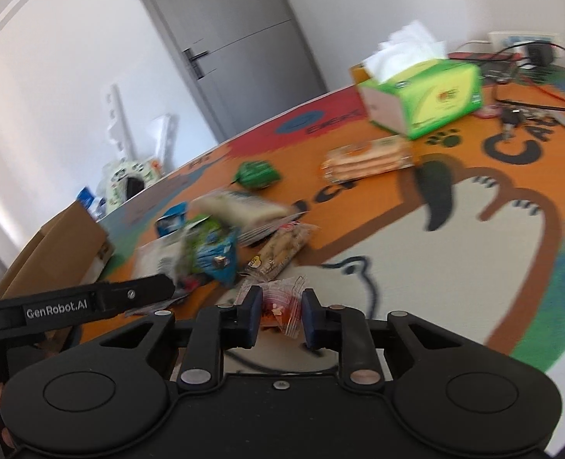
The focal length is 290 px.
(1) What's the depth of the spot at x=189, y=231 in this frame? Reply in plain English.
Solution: The range from the camera to the spot at x=189, y=231 is 26.3 cm.
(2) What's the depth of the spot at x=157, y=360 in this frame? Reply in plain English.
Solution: The range from the camera to the spot at x=157, y=360 is 6.9 cm.
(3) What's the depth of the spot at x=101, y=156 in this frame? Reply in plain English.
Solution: The range from the camera to the spot at x=101, y=156 is 176.0 cm.
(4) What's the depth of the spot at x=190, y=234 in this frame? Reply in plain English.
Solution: The range from the camera to the spot at x=190, y=234 is 25.7 cm.
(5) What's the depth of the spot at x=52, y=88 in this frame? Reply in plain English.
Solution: The range from the camera to the spot at x=52, y=88 is 138.9 cm.
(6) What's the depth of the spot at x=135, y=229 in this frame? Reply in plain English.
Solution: The range from the camera to the spot at x=135, y=229 is 43.1 cm.
